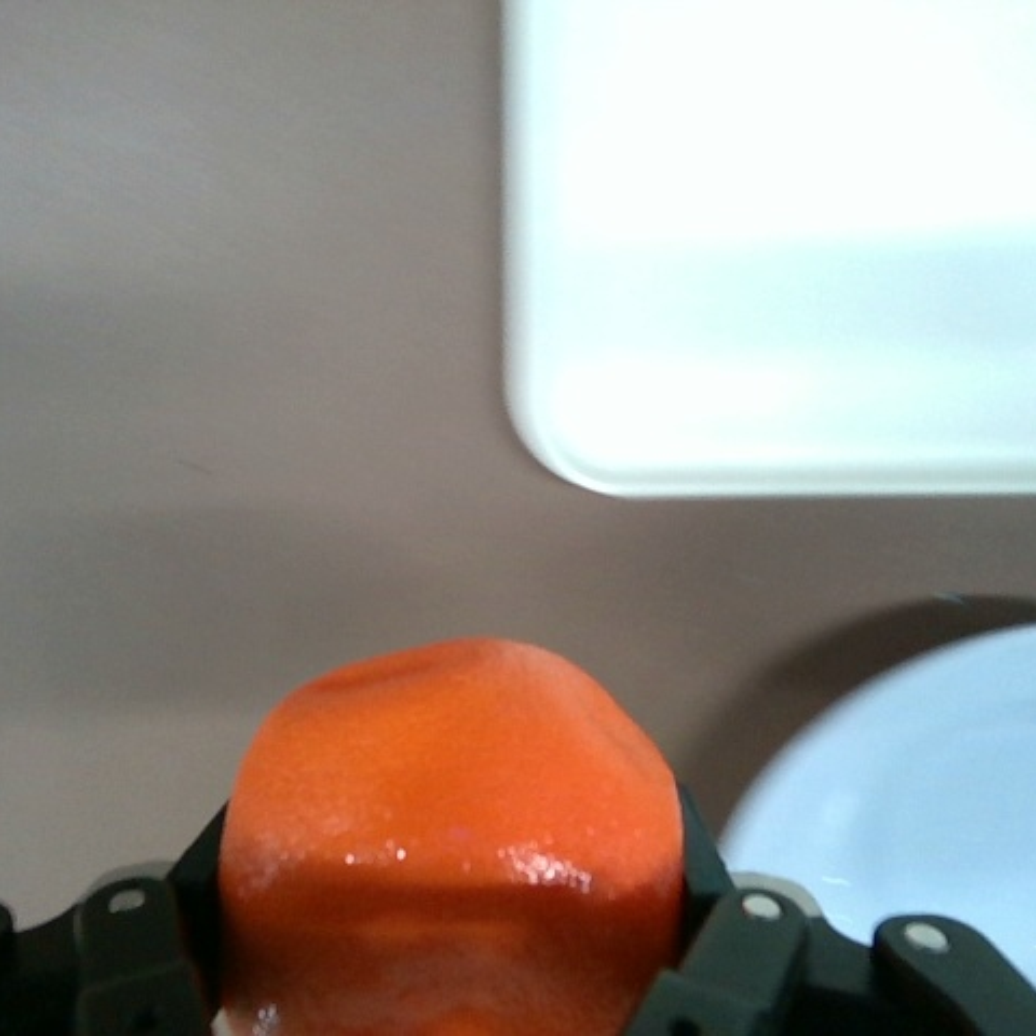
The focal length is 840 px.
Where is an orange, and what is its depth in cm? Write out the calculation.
Position in the image: (452, 853)
Edge pixels: (223, 837), (680, 837)
Apparent size = 680 - 223 = 457 px
Real size ~ 6.7 cm
Distance from the camera = focal length * real size / apparent size = 840 * 6.7 / 457 = 12.3 cm
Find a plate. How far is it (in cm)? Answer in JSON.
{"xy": [1002, 786], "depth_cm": 30.3}
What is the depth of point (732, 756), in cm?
31.3
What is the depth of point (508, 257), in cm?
25.0
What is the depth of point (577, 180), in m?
0.241
